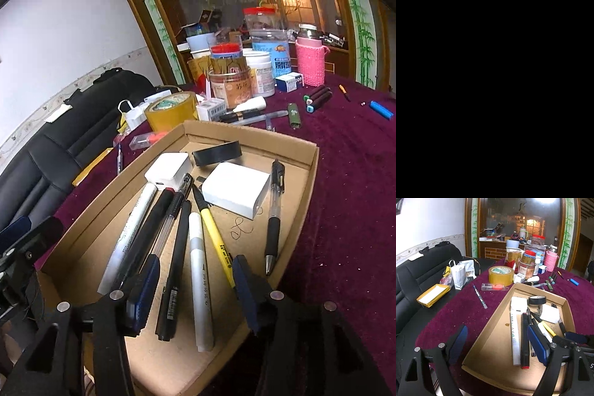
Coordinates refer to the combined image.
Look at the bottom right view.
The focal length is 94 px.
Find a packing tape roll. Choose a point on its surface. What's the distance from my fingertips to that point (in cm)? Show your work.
Where the fingertips would meet: pixel (497, 324), depth ≈ 13.1 cm
Packing tape roll: pixel (500, 275), depth ≈ 34.4 cm
Forward = object depth − fingertip depth = 34.4 − 13.1 = 21.3 cm
Right of the fingertips ≈ 1.2 cm
Down from the fingertips ≈ -13.0 cm
Distance = √(forward² + right² + down²) = √(21.3² + 1.2² + (-13.0)²) = 25.0 cm
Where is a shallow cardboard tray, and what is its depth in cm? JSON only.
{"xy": [492, 320], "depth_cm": 20.0}
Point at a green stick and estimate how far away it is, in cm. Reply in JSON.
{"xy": [549, 285], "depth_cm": 38.5}
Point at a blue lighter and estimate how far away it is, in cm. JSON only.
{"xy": [574, 281], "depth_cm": 46.1}
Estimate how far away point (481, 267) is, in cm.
114.9
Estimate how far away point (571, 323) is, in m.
0.193
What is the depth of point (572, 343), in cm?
9.8
